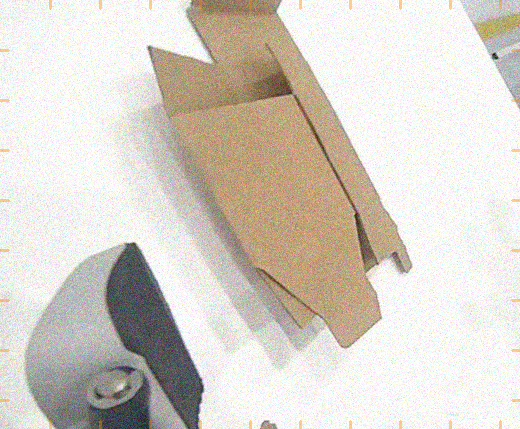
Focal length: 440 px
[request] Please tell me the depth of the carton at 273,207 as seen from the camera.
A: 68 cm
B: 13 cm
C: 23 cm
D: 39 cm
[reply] C
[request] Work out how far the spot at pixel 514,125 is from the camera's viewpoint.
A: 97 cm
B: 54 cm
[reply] B
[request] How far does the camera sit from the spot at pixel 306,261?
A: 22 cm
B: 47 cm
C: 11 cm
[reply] A
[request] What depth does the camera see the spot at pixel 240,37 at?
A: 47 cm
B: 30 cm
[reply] B
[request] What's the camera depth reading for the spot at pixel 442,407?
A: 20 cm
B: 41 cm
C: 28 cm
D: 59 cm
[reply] C
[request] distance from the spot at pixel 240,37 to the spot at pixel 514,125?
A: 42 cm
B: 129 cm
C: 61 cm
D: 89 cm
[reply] A
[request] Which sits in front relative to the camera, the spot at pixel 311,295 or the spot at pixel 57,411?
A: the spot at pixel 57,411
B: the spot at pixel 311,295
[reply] A
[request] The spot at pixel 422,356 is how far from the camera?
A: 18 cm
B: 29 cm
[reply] B
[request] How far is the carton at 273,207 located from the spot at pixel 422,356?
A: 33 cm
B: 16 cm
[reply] B
